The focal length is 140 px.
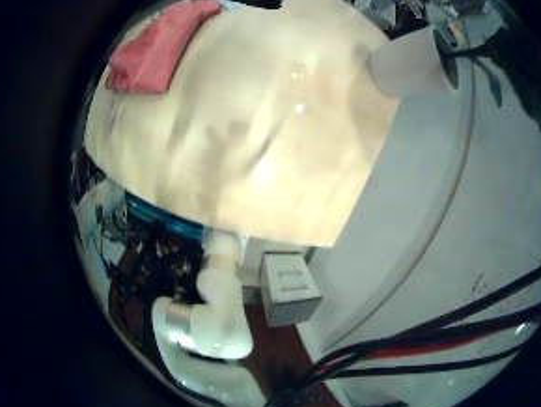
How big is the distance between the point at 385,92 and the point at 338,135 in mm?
208

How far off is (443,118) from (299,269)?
1584 millimetres

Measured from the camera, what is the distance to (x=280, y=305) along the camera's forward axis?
2.987ft

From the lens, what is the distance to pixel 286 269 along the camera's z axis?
1229 millimetres

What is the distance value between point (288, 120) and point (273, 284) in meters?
1.135

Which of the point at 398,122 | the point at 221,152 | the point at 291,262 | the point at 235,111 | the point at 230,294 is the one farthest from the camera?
the point at 291,262

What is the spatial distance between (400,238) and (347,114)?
71.6 centimetres

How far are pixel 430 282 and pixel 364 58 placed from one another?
952mm

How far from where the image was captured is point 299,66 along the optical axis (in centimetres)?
22.2

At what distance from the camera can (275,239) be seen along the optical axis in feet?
1.371

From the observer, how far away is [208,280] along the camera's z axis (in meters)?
0.247

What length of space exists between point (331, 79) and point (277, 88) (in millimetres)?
139

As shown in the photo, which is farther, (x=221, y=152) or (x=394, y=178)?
(x=394, y=178)

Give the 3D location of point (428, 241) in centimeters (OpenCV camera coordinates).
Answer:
(71.2, 23.0, 37.8)

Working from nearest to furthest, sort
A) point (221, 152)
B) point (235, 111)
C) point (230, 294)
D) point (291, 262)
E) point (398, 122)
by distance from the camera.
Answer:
point (230, 294), point (235, 111), point (221, 152), point (398, 122), point (291, 262)

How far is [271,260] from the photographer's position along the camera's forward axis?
132.7 cm

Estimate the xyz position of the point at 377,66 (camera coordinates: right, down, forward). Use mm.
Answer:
(241, -355, 174)

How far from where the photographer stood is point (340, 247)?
100.5 cm

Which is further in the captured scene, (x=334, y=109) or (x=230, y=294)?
(x=334, y=109)

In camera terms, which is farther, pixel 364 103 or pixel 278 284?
pixel 278 284

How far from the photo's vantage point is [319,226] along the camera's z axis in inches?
16.31

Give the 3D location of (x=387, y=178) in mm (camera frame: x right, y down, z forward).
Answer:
(722, -144, 663)

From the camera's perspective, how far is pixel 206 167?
313 millimetres
